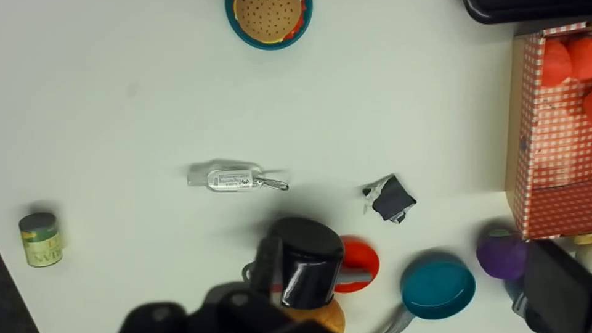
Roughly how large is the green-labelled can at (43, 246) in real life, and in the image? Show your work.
Real span: about 7.3 cm
Edges: (35, 213), (48, 265)
Span in pixels = sqrt((48 - 35)^2 + (265 - 213)^2) = 54 px
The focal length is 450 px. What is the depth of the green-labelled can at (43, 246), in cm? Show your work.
Distance = focal length * real span / span in pixels = 450 * 7.3 / 54 = 60.8 cm
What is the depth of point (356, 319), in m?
0.77
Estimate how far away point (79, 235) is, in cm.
64.9
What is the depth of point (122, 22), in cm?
51.7
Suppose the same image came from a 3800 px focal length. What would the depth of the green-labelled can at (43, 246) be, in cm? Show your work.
Distance = focal length * real span / span in pixels = 3800 * 7.3 / 54 = 513.7 cm
